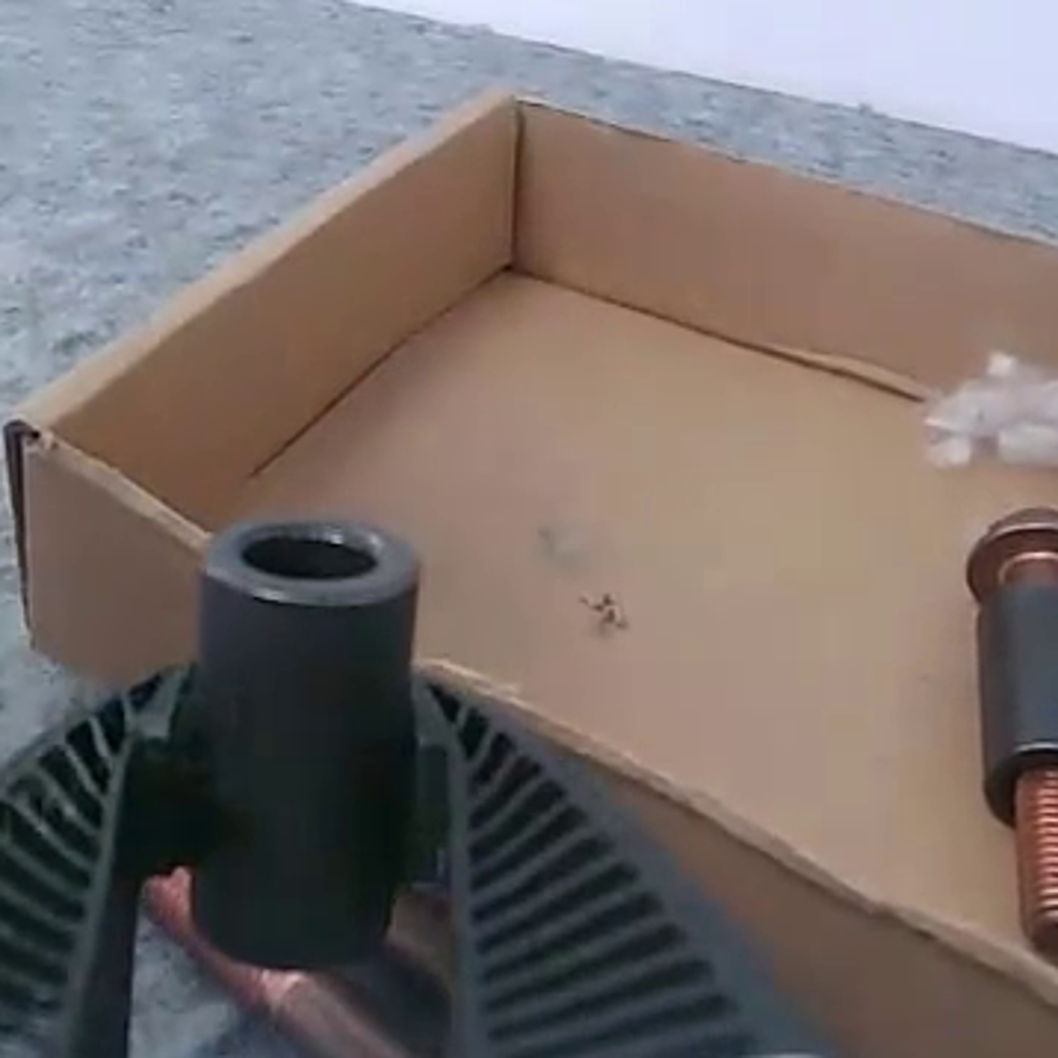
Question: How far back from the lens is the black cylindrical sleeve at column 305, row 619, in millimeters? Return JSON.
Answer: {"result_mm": 102}

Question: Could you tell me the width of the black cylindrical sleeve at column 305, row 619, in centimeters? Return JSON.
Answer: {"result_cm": 1.7}

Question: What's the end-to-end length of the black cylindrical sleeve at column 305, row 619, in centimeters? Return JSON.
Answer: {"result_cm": 3.7}

